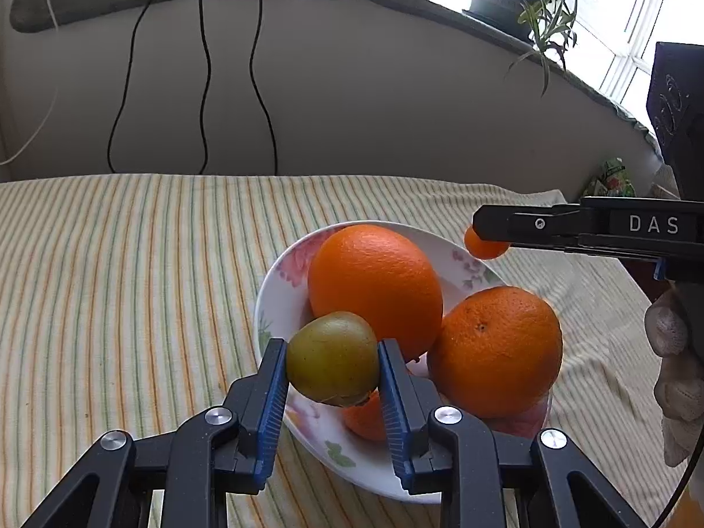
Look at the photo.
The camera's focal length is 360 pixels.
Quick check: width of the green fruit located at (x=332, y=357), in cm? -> Roughly 2.9 cm
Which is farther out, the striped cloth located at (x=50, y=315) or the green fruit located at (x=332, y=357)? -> The striped cloth
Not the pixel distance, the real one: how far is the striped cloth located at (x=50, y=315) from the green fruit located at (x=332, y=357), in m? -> Roughly 0.176 m
